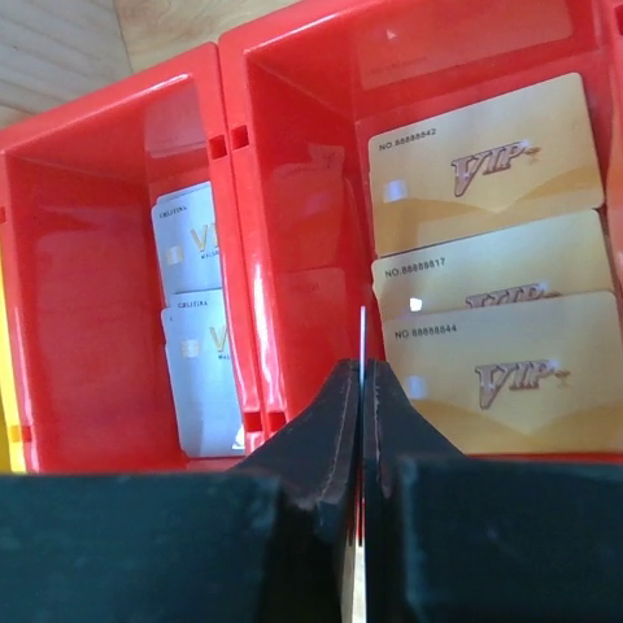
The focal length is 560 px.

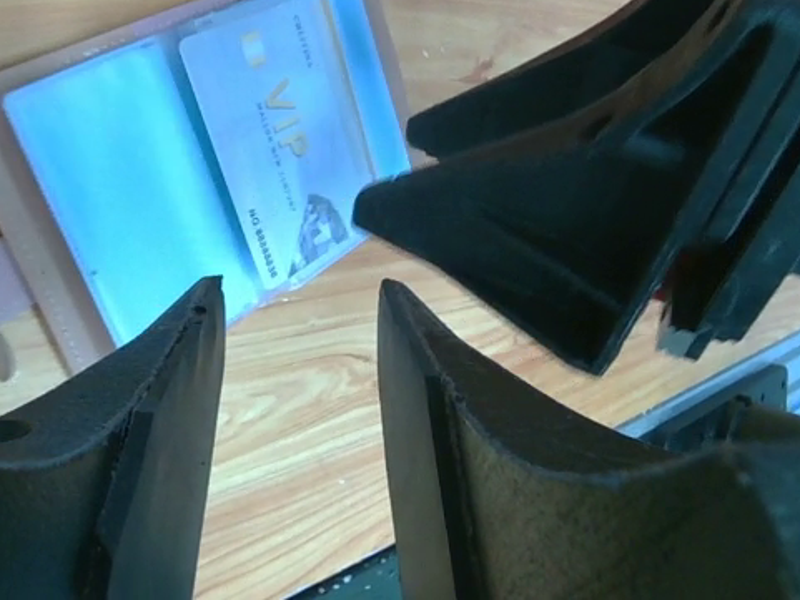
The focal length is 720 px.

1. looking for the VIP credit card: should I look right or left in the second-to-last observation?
right
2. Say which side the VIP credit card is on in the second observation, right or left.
left
